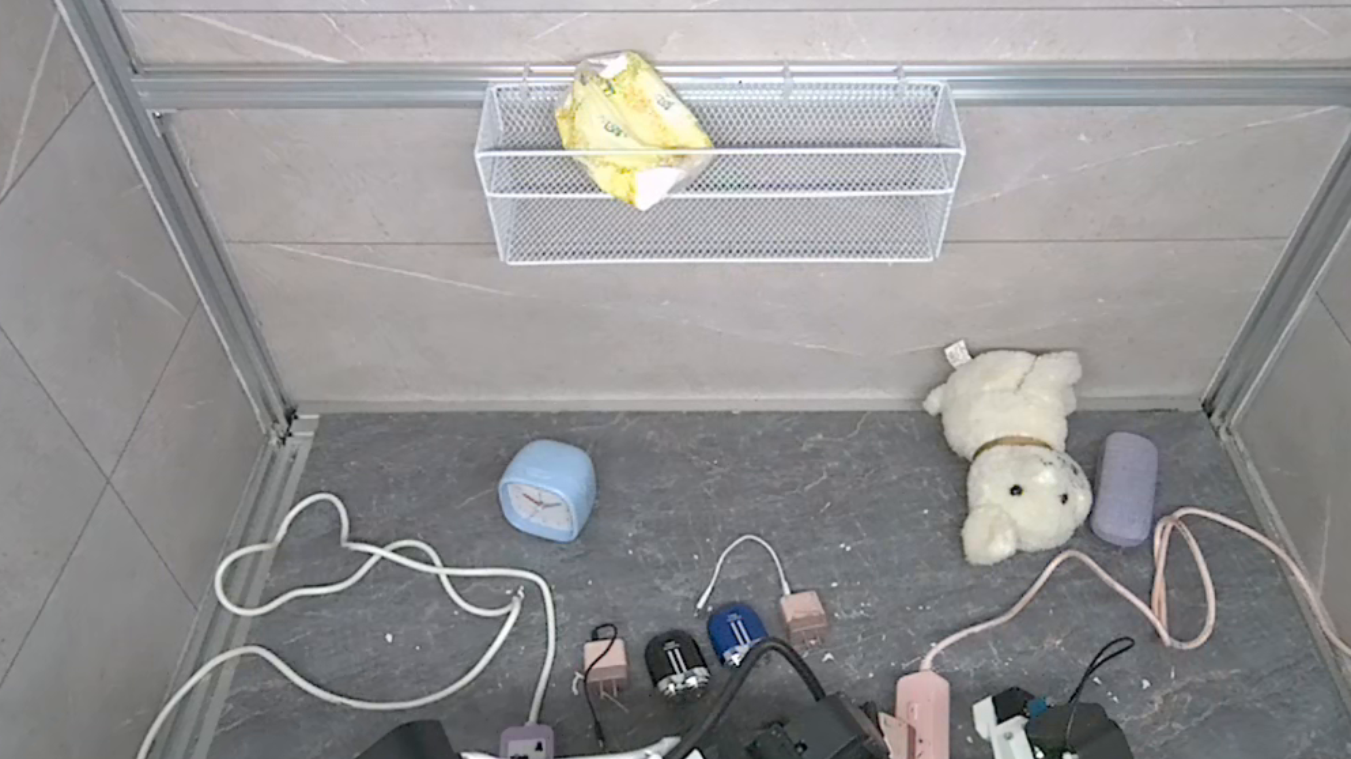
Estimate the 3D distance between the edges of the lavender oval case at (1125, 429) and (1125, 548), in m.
0.165
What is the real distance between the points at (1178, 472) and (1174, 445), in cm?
4.1
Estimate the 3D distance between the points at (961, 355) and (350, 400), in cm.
76.4
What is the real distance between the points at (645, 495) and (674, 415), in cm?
12.8
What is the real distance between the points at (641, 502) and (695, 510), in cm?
6.3
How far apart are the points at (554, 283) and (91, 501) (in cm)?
51.3
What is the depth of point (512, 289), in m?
1.141
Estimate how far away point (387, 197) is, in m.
1.040
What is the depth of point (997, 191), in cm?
104.4
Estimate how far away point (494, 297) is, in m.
1.150
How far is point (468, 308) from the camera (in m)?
1.154
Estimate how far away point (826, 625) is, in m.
1.012
